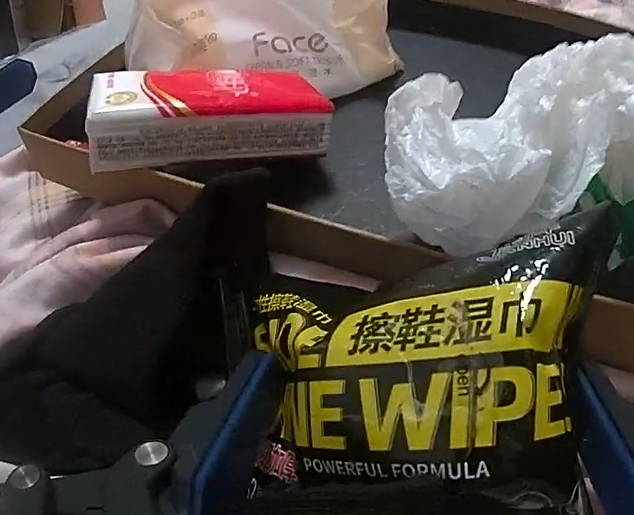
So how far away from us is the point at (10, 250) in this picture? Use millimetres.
217 millimetres
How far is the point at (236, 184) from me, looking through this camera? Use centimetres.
13.7 centimetres
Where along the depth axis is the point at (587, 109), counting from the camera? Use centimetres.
10.2 centimetres
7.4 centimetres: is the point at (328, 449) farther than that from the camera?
yes
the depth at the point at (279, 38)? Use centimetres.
20.7 centimetres
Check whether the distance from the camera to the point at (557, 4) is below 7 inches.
no
